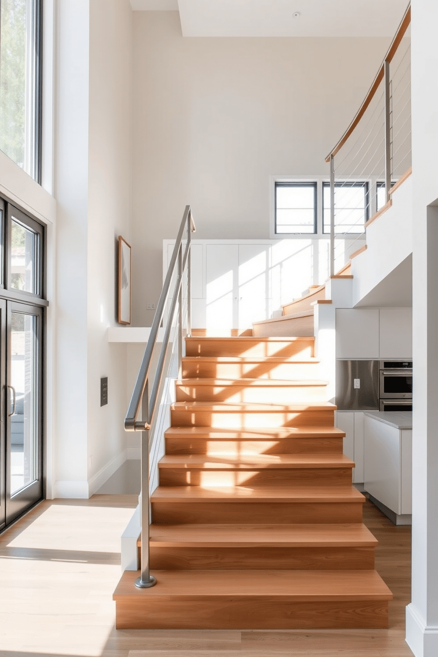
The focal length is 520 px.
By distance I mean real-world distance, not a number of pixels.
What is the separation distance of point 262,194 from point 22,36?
3.54 meters

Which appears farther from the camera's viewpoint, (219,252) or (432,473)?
(219,252)

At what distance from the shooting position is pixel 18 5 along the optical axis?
4.07 metres

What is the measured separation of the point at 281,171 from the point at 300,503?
5107 millimetres

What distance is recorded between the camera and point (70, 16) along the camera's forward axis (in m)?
4.62

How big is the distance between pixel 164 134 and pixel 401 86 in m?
3.24

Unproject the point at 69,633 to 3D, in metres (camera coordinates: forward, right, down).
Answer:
(2.33, -0.67, 1.38)

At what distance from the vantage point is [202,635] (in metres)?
2.31

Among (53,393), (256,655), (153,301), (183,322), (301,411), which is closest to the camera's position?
(256,655)

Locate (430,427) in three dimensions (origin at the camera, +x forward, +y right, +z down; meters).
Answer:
(2.20, 0.90, 0.42)

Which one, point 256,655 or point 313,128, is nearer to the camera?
point 256,655

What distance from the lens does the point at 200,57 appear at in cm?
696

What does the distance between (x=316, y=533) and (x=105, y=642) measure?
1.15 metres

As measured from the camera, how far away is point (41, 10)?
4.54m

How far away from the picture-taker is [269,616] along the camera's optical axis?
7.74 ft

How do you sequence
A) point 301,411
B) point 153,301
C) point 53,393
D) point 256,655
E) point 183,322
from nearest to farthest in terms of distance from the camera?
point 256,655
point 301,411
point 53,393
point 183,322
point 153,301

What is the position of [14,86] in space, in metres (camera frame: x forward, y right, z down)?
(3.99, -1.58, -1.87)

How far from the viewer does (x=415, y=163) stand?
93.4 inches

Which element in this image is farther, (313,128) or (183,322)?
(313,128)

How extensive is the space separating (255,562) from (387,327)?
7.88ft

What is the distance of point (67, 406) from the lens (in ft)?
14.7

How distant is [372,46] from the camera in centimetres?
697

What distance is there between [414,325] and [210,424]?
1661 millimetres
